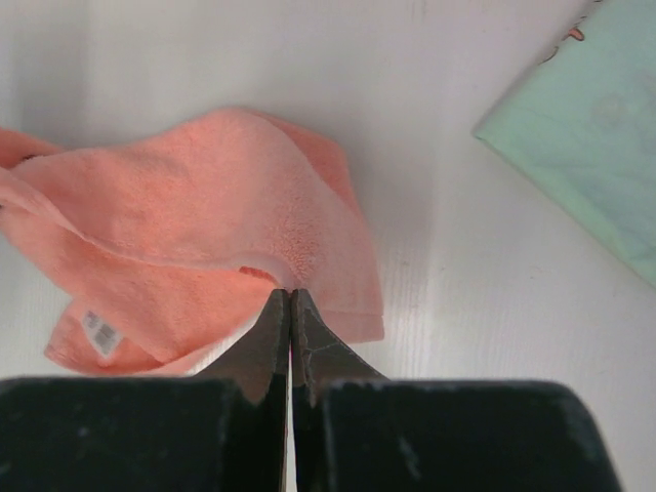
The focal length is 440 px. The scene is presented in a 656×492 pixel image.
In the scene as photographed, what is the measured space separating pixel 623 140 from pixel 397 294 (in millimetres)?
178

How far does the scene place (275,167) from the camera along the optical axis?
274 mm

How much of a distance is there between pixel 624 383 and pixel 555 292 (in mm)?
77

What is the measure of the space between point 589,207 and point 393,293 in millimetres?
141

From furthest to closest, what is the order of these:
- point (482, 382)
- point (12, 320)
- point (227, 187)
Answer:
point (12, 320) > point (227, 187) > point (482, 382)

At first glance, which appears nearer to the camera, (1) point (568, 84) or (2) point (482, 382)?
(2) point (482, 382)

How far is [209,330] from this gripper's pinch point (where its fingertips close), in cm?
18.8

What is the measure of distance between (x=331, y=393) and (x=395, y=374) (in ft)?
1.00

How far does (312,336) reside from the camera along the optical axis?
0.10m

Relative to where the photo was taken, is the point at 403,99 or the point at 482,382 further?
the point at 403,99

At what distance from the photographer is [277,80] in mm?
327

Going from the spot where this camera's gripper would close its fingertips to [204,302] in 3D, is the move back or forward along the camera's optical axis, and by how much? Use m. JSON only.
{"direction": "forward", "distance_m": 0.167}

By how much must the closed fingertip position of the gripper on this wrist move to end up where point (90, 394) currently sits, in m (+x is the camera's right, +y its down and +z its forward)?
(-0.005, -0.006, -0.117)

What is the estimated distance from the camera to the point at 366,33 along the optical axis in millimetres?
322

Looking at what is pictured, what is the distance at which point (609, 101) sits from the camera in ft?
0.98

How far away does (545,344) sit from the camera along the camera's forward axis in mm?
318

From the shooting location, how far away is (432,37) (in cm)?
31.9

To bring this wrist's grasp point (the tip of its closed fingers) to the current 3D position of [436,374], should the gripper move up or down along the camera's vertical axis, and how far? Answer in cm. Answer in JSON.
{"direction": "down", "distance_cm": 7.5}

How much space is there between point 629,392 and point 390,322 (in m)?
0.17

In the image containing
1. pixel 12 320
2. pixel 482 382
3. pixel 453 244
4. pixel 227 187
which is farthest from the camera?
pixel 12 320

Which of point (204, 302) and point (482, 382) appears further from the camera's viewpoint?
point (204, 302)

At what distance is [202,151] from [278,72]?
82mm

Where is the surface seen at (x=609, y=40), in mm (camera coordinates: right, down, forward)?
(179, -131, 295)

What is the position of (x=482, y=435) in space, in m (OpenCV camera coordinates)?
(0.011, 0.014, 0.032)

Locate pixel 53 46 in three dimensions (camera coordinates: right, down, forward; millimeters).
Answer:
(-221, -161, 339)

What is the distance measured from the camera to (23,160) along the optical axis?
0.30 m

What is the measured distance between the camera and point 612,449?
1.039 ft
